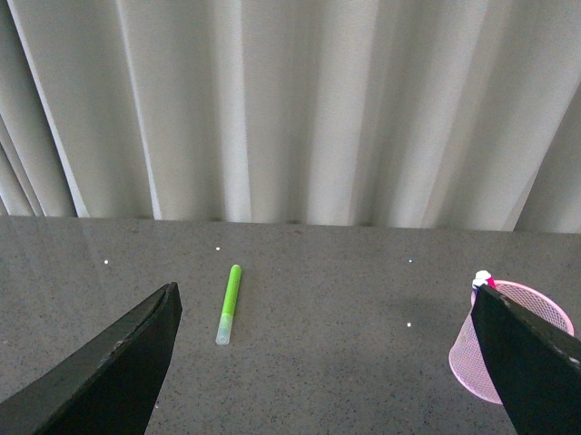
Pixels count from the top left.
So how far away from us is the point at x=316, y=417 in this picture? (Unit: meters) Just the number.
0.359
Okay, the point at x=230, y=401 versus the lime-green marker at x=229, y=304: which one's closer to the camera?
point at x=230, y=401
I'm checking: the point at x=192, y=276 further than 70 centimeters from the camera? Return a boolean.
false
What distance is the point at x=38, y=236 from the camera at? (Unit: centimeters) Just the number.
60.2
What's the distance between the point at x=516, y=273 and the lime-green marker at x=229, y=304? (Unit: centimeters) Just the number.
45.0
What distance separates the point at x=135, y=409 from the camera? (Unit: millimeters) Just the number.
78
